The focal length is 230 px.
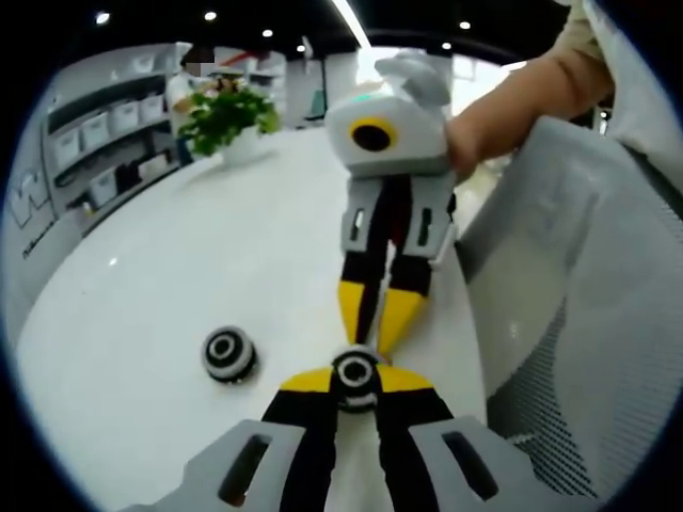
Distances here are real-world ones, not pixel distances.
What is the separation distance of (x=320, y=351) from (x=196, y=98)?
83.4 cm

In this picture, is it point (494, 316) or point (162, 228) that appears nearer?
point (494, 316)

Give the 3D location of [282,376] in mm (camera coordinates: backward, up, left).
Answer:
(-138, -78, 46)

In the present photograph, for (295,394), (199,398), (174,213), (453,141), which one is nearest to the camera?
(295,394)

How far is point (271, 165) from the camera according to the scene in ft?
1.912

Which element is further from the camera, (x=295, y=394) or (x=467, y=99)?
(x=467, y=99)

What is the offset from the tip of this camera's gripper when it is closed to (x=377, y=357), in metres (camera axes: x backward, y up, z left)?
(-0.014, 0.000, -0.013)

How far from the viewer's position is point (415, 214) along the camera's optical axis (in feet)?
0.458

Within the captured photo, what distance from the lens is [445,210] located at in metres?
0.131

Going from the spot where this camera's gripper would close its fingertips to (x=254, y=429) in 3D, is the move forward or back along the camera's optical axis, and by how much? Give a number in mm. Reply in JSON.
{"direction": "back", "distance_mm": 59}

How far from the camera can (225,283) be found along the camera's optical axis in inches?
8.31

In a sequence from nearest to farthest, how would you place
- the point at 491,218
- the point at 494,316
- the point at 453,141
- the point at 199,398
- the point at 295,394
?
1. the point at 295,394
2. the point at 199,398
3. the point at 453,141
4. the point at 494,316
5. the point at 491,218

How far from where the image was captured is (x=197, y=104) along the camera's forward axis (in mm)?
494

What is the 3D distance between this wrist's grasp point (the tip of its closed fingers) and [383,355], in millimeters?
30

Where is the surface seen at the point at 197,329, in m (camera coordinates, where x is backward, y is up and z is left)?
(-0.165, -0.060, 0.136)

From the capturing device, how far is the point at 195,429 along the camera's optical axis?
96 millimetres

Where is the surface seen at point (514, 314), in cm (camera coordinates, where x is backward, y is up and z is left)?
(-16.5, -4.8, -15.2)

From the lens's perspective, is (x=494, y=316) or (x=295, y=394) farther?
(x=494, y=316)

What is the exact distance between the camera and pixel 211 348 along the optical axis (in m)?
0.129

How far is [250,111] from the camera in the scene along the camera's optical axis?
53.2cm

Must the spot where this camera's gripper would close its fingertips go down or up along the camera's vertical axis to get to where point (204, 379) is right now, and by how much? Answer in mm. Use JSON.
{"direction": "down", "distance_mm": 30}

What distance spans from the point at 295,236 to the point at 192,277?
137mm

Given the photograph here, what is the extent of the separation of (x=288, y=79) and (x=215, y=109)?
444.7cm

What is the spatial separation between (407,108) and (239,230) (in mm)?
274

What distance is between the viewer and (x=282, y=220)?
30.9 centimetres

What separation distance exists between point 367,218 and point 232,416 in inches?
6.65

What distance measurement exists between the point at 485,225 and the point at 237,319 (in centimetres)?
26.6
